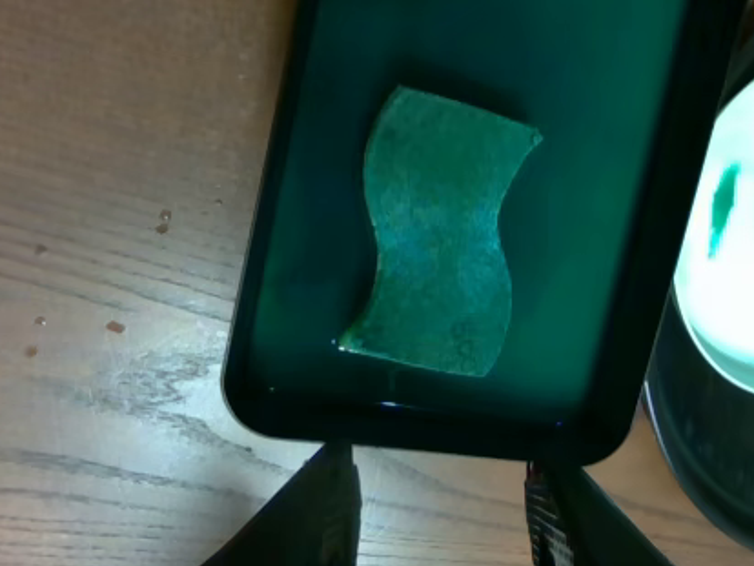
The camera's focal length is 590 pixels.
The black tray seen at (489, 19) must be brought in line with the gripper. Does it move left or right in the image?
left
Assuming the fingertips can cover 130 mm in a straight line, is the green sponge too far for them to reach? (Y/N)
Y
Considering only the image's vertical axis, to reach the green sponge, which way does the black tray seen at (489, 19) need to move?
down
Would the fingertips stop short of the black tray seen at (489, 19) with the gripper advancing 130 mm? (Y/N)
Y
